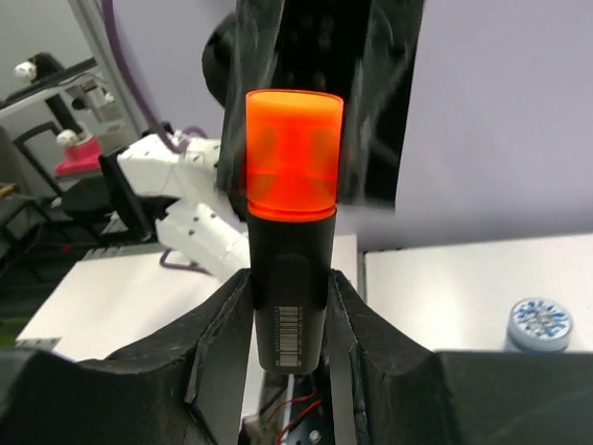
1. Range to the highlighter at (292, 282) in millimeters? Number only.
128
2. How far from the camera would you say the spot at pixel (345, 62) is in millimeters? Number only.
186
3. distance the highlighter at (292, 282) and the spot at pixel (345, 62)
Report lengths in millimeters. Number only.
111
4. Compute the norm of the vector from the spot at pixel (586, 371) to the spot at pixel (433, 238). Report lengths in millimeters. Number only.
742
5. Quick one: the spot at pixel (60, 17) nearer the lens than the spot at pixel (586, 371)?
no
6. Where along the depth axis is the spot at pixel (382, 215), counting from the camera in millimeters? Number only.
725
